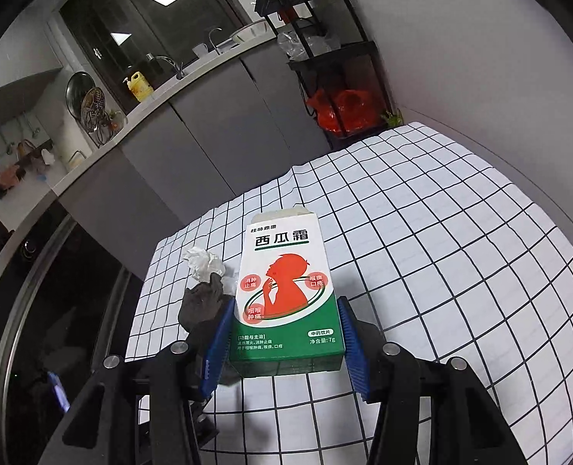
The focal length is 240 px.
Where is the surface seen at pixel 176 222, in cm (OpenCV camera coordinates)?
(-59.0, -6.3, 118.4)

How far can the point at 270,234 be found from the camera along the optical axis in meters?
0.148

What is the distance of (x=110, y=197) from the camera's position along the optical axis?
0.769 m

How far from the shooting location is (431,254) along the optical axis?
21.9 cm

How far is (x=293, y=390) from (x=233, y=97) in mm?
1017

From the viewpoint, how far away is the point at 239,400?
0.198 meters

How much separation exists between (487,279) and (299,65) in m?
0.711

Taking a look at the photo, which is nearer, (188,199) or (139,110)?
(188,199)

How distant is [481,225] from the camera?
0.205m

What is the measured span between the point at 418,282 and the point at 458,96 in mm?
412

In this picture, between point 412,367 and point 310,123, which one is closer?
point 412,367

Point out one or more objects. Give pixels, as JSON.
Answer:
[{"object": "rag", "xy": [203, 302]}]

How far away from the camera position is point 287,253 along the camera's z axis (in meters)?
0.134

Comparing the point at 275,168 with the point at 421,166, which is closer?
the point at 421,166

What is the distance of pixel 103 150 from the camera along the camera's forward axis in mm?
775

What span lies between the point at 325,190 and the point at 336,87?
761 mm

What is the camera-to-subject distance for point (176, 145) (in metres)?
0.961

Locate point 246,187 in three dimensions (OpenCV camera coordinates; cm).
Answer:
(-19.9, -22.8, 116.3)
